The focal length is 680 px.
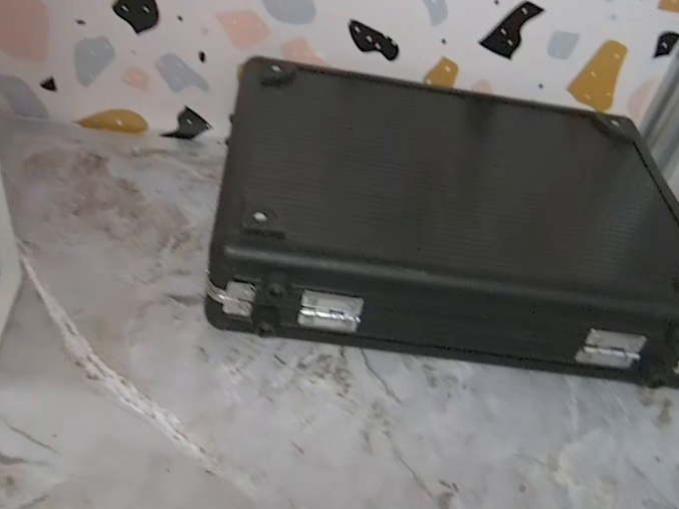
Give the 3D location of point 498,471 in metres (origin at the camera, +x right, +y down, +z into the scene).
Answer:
(0.081, 0.105, 0.346)

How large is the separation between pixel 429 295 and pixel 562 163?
16.0cm

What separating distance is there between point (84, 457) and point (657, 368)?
1.029 feet

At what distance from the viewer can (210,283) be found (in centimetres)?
35.8

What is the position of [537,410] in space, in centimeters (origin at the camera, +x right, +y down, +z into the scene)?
(11.1, 8.3, 38.1)

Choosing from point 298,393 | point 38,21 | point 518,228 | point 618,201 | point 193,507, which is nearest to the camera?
point 193,507

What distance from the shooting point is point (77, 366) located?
1.131 ft

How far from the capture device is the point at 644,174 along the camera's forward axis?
468 millimetres

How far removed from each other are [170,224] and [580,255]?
9.93 inches

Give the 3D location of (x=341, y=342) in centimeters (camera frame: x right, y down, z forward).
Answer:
(0.0, 4.8, 38.1)

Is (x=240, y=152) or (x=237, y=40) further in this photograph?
(x=237, y=40)

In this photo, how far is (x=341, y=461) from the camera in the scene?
0.332 m

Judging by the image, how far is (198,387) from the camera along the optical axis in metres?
0.349

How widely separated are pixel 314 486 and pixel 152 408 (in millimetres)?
91

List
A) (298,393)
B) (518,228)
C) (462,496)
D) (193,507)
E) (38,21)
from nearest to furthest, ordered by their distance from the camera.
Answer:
(193,507) → (462,496) → (298,393) → (518,228) → (38,21)

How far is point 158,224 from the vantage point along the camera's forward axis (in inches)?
17.20

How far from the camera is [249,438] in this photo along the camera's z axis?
333mm

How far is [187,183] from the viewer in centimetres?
47.5

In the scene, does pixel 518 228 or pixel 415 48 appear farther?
pixel 415 48

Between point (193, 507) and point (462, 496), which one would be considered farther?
point (462, 496)

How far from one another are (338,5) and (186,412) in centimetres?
29.7

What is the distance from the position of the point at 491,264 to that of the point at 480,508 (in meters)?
0.119

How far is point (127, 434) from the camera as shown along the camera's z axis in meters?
0.321
